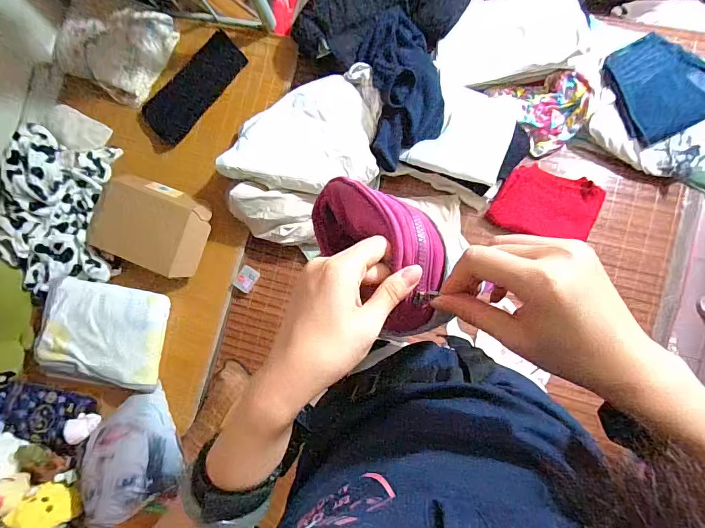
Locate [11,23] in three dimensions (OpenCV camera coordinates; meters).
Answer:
(-1.151, -0.811, 1.391)

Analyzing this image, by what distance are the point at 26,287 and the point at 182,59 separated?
3.379 feet

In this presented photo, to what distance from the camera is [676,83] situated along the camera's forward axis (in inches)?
45.61

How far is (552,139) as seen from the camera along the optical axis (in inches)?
50.53

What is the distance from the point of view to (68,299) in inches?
56.67

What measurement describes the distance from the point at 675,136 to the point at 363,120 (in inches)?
36.81

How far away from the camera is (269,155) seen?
4.163ft

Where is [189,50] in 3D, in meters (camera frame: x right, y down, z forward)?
(-0.586, -0.772, 1.475)

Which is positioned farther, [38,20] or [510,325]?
[38,20]

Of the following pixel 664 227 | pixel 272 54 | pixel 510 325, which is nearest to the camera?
pixel 510 325

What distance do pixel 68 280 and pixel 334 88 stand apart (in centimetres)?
116.0

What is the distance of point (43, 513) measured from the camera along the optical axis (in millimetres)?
1349

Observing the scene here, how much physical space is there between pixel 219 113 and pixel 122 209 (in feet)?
1.612

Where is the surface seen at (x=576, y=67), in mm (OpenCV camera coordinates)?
(683, -597, 1217)

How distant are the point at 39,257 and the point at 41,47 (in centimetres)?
76.3

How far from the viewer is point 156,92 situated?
149.6cm

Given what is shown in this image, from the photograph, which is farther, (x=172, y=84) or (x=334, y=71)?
(x=172, y=84)

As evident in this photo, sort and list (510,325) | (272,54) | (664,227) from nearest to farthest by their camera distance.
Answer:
(510,325), (664,227), (272,54)

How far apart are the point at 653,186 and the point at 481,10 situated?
0.766 m

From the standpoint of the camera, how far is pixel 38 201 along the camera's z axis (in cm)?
144.7

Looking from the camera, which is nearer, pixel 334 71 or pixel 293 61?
pixel 334 71

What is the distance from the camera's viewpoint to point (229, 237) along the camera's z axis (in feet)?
4.663

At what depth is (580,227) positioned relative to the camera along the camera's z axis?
49.50 inches
